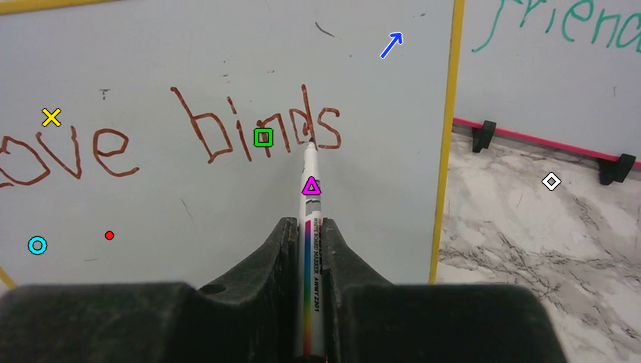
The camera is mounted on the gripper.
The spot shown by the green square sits 21.2 centimeters from the camera.
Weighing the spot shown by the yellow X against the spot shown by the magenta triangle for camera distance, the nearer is the spot shown by the magenta triangle.
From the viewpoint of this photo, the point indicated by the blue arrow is 18.8 centimeters away.
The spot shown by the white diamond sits 38.2 centimeters from the camera.
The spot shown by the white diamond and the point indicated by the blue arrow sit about 30.9 centimeters from each other.
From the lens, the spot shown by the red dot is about 23.8 centimeters away.
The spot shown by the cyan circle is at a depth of 23.8 centimeters.
